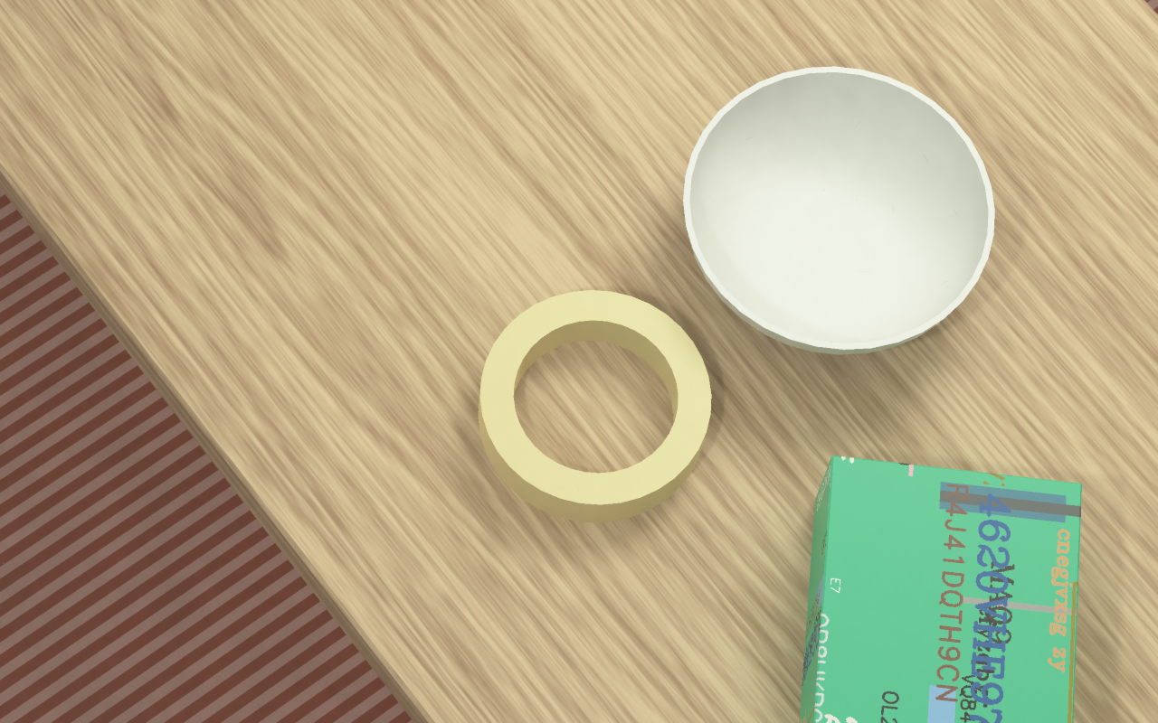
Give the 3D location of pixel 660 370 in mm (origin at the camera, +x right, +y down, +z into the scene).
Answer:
(38, 4, 1542)

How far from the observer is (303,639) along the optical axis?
211.6 centimetres

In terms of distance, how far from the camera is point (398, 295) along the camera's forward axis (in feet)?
5.103

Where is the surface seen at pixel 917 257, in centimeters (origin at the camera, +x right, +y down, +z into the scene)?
(16.2, -5.0, 157.3)

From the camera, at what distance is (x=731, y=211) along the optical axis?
1.572 m

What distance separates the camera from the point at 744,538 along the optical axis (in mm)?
1520

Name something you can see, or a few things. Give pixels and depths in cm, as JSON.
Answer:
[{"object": "bowl", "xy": [838, 210], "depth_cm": 158.4}]

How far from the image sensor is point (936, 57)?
1625 mm

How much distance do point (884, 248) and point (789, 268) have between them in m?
0.048

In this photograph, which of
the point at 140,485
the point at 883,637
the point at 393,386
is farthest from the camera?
the point at 140,485

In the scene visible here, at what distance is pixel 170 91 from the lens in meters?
1.589

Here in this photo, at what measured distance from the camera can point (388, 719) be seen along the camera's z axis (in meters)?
2.099

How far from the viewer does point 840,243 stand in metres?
1.577

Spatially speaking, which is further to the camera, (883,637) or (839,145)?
(839,145)

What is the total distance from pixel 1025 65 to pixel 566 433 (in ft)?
0.994

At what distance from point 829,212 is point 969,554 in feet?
0.675

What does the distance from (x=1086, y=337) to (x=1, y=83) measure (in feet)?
1.752

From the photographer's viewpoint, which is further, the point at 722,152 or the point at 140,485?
the point at 140,485
